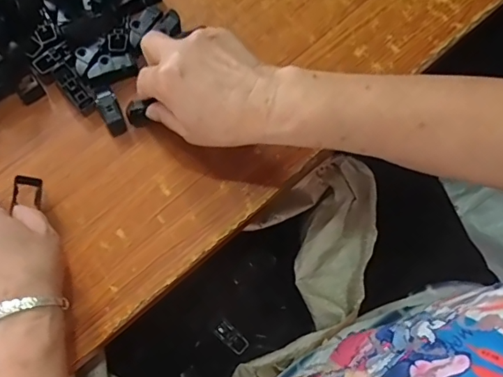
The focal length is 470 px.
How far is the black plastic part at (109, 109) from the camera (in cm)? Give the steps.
Edge pixels: (101, 90), (119, 135)
True span ≈ 4.6 cm
Apparent span = sqrt((119 - 101)^2 + (135 - 90)^2) = 48 px
Depth = focal length * true span / apparent span = 470 * 4.6 / 48 = 45.0 cm
